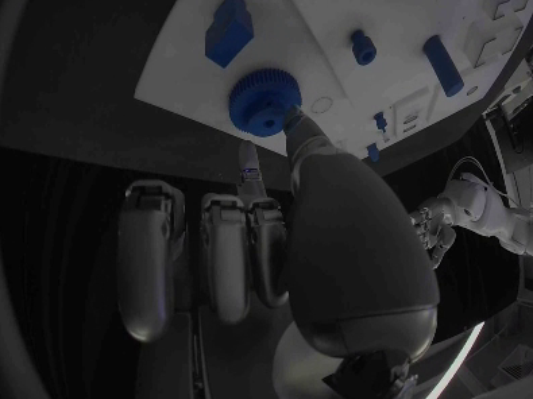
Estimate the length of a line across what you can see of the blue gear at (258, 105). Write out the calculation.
Real span ≈ 5.6 cm
Opposite edges: (240, 130), (285, 73)
Span in the image = √((285 - 240)² + (130 - 73)²) = 73 px
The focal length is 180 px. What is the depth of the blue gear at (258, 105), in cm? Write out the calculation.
Distance = focal length · real span / span in the image = 180 · 5.6 / 73 = 13.8 cm
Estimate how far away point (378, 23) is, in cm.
8.9
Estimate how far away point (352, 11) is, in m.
0.08
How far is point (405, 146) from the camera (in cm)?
40.4
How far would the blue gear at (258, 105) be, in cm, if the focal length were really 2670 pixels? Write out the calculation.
Distance = focal length · real span / span in the image = 2670 · 5.6 / 73 = 204.8 cm
